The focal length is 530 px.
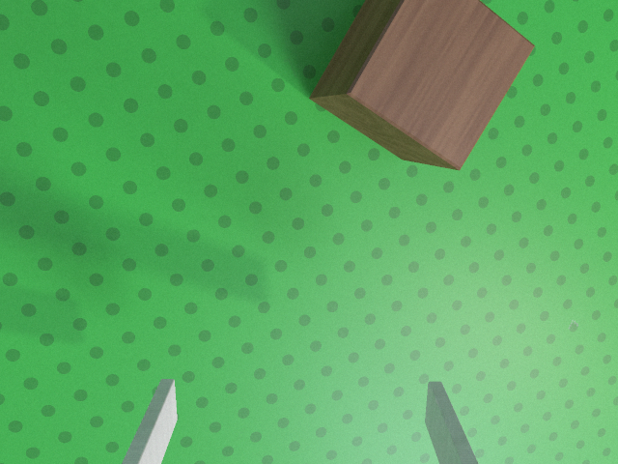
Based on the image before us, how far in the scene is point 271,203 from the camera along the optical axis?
0.135 meters

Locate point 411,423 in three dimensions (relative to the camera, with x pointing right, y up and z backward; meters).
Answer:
(0.031, -0.058, -0.160)

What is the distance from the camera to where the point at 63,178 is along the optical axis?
12.1cm

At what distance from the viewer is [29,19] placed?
113 mm

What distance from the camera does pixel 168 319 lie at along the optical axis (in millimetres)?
134

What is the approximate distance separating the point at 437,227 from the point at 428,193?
10mm

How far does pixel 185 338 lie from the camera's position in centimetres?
13.6

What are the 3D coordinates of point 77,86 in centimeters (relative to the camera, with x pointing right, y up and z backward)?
(-5.2, 3.3, -11.8)

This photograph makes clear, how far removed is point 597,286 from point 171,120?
0.136 metres

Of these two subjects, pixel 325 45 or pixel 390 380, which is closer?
pixel 325 45

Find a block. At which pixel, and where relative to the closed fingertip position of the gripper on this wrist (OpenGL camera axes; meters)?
(423, 75), offset (0.025, 0.068, 0.009)

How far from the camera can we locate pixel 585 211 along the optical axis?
159 mm

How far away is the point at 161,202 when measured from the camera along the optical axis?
12.8 centimetres

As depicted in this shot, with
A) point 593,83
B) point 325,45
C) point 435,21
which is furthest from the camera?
point 593,83

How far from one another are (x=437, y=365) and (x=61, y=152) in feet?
0.386

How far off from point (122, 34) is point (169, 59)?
11 mm

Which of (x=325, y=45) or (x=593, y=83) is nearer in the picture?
(x=325, y=45)

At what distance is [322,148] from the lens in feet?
0.443
